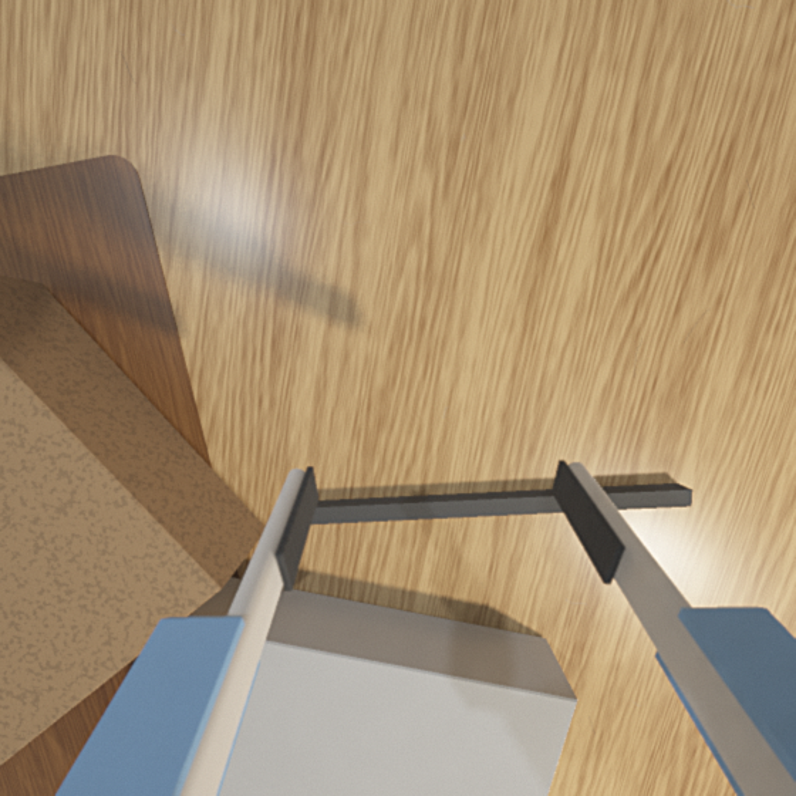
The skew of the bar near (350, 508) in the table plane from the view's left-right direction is 3°.
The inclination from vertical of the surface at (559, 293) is 90°.
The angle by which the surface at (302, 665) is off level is 0°.
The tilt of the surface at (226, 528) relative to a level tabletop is 90°.
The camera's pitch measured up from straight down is 7°.
